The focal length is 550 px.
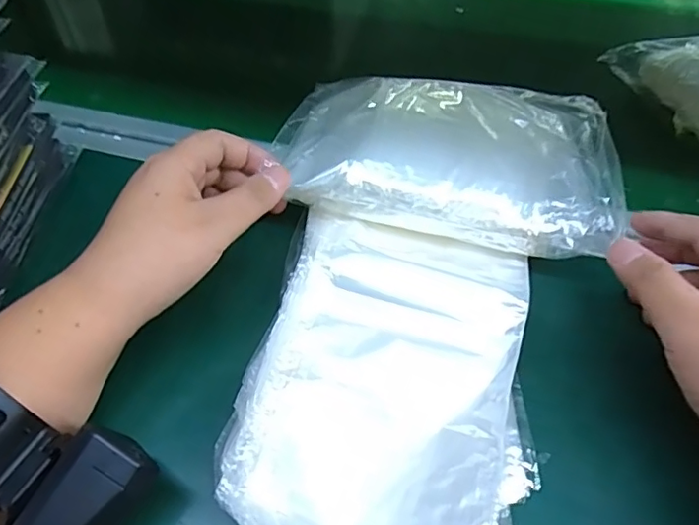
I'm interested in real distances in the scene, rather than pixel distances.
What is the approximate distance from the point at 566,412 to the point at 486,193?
118 millimetres

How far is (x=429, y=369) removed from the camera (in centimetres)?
27.5

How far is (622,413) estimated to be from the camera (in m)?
0.275

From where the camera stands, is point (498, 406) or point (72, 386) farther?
point (498, 406)

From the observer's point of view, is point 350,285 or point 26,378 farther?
point 350,285

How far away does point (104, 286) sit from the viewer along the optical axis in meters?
0.238

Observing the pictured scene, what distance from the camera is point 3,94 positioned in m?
0.298

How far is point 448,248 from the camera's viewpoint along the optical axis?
32.2 centimetres

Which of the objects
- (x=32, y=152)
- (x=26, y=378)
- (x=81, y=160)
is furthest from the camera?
(x=81, y=160)

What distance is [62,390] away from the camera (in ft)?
0.741

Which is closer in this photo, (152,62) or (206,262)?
(206,262)

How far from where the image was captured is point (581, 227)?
29.8 cm

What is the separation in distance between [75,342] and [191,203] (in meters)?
0.084

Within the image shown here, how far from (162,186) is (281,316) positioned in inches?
3.51

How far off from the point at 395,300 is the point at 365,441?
0.078m

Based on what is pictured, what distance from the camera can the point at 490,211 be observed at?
0.993 ft

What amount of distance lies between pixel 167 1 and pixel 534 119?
2.026 feet

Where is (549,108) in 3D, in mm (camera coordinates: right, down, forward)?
(125, -97, 356)

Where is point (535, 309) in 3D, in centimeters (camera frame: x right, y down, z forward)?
(10.2, 2.6, 31.0)

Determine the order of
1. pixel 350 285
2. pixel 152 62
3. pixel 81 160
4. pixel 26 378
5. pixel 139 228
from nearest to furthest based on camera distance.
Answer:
pixel 26 378, pixel 139 228, pixel 350 285, pixel 81 160, pixel 152 62

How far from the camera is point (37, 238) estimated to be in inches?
13.42

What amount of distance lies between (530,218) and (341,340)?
0.120 metres

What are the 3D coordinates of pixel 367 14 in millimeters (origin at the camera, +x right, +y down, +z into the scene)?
(21, -300, 669)
